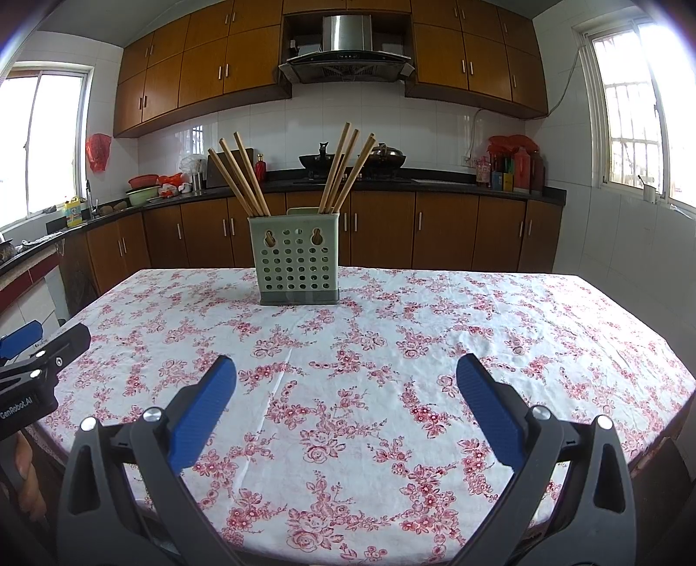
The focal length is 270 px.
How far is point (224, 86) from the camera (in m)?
1.339
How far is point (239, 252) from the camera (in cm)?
161.7
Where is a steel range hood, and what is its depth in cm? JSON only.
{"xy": [346, 55], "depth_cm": 121.7}
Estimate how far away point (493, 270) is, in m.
1.637
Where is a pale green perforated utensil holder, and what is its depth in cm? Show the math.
Location: (296, 246)
Opposite edges: (254, 256), (337, 255)
Size in the image = sqrt((337 - 254)**2 + (256 - 255)**2) = 83 px
Actual size ~ 12.7 cm
Depth = focal length * actual size / size in the image = 270 * 12.7 / 83 = 41.3 cm
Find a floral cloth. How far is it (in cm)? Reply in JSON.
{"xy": [346, 446], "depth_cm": 19.3}
